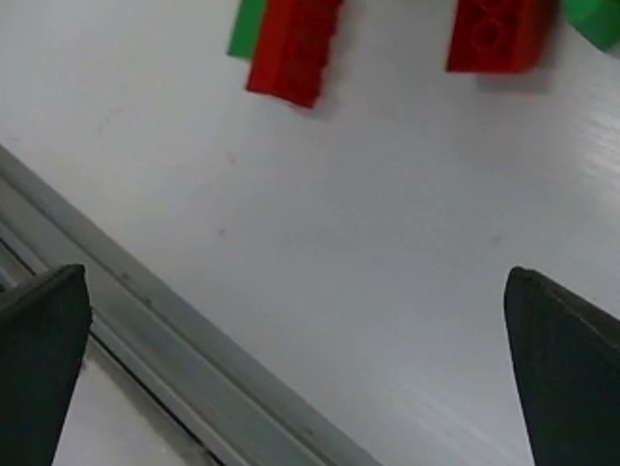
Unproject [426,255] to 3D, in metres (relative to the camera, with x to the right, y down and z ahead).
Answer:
(0.050, 0.009, 0.319)

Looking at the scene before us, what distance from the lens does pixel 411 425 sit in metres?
0.31

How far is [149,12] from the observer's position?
473 mm

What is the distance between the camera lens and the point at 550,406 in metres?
0.12

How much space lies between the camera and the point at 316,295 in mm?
356

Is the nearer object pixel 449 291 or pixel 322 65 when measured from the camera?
pixel 449 291

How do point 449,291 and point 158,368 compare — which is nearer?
point 449,291

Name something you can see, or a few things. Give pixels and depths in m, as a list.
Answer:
- metal rail [269,425]: 0.374 m

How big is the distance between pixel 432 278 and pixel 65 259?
289 millimetres

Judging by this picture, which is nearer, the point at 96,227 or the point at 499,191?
the point at 499,191

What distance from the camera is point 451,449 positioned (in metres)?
0.30

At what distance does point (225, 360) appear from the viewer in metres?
0.40

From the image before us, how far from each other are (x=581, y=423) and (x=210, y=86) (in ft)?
1.15

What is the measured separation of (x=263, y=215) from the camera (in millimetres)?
385

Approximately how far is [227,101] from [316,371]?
0.16 m

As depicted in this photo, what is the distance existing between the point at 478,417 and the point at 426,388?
1.00 inches

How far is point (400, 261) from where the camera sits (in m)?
0.33

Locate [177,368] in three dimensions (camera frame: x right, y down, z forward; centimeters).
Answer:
(-7.4, 7.5, 42.4)
